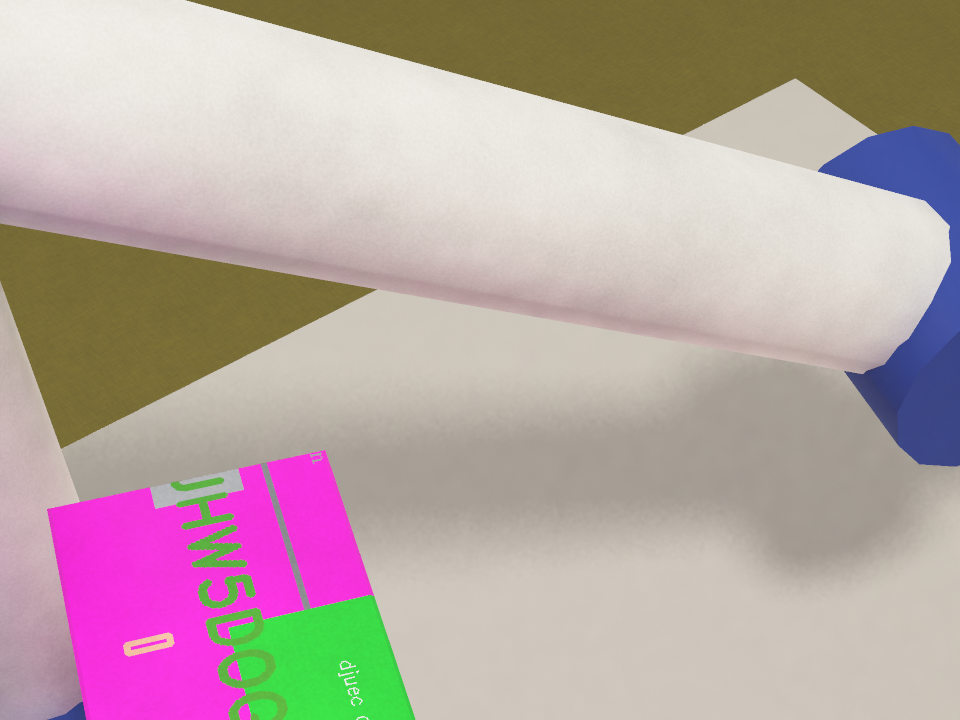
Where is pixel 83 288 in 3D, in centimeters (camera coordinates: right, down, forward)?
(-44.4, -8.0, 201.2)

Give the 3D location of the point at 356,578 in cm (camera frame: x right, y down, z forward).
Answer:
(-2.5, 4.4, 36.1)

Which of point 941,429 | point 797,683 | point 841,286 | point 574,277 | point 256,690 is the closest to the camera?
point 256,690

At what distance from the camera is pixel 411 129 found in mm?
416

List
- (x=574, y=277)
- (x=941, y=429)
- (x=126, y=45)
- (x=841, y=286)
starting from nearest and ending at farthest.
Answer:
(x=126, y=45), (x=574, y=277), (x=841, y=286), (x=941, y=429)

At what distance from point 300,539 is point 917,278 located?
0.774 feet

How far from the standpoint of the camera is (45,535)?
0.453 metres

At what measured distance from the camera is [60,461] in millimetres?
462

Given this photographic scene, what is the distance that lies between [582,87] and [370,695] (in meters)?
2.003

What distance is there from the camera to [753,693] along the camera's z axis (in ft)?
2.298

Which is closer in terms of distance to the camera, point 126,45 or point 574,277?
point 126,45

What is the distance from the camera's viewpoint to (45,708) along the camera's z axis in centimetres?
49.1

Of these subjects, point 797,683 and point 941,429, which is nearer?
point 941,429

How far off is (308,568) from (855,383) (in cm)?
25.7

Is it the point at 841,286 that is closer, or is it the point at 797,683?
the point at 841,286

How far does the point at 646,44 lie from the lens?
2.366 metres

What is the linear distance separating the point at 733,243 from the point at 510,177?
0.077m

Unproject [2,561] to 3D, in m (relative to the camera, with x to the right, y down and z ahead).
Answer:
(-0.118, 0.050, 0.444)

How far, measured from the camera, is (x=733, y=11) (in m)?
2.424

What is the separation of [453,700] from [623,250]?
0.946 feet

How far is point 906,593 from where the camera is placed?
73.7 cm

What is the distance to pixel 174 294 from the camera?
6.592 ft

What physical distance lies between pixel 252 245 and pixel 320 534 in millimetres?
75
